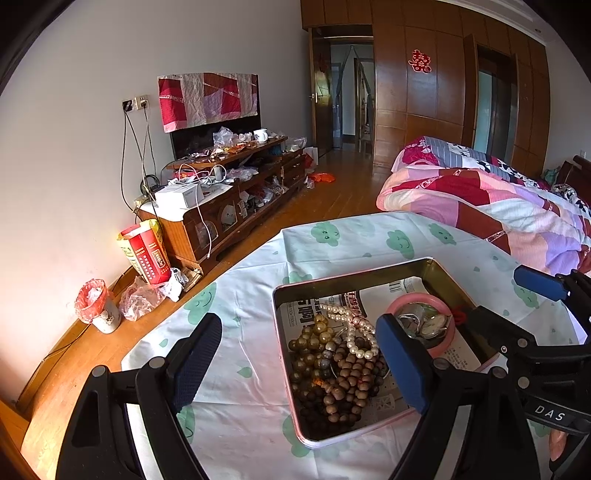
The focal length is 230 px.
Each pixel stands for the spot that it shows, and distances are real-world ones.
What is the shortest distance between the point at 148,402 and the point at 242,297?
21.0cm

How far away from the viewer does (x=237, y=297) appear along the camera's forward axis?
10.08 inches

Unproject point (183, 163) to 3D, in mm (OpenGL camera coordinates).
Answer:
(-676, 535, -1143)

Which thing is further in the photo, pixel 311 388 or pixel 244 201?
pixel 244 201

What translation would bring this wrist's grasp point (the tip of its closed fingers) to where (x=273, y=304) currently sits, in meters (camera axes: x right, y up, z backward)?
(-0.021, -0.010, -0.069)

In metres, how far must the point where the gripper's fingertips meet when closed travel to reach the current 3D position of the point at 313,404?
0.080

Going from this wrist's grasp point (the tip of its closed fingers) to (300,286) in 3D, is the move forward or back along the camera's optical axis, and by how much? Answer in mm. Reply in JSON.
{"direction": "forward", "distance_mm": 93}

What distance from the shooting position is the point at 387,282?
25.4 centimetres

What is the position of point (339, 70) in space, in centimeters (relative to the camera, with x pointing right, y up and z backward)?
(77.7, 342.6, -316.0)

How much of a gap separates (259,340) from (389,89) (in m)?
3.136

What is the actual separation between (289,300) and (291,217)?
1.478 meters

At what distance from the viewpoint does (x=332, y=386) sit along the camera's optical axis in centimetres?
13.9

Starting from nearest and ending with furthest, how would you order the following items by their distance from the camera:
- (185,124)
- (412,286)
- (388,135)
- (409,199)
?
(412,286), (409,199), (185,124), (388,135)

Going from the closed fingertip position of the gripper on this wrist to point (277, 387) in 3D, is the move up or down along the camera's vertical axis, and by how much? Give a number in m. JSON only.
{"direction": "down", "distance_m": 0.083}

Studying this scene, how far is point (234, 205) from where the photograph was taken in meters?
1.302

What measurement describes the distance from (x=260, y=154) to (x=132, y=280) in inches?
50.35

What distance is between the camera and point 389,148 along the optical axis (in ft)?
8.656

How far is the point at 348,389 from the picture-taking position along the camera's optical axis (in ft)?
0.457

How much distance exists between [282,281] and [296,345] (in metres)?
0.101

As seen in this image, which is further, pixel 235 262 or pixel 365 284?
pixel 235 262

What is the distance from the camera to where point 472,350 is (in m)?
0.173

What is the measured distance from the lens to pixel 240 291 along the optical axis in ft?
0.862

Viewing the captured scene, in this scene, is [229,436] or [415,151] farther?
[415,151]

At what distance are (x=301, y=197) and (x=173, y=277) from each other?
1.284 m

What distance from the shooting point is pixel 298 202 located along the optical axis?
1.888m

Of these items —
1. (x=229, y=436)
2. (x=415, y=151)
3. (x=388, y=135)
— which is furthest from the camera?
(x=388, y=135)

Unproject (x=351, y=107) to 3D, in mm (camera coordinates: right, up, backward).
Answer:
(1106, 3055, -3928)
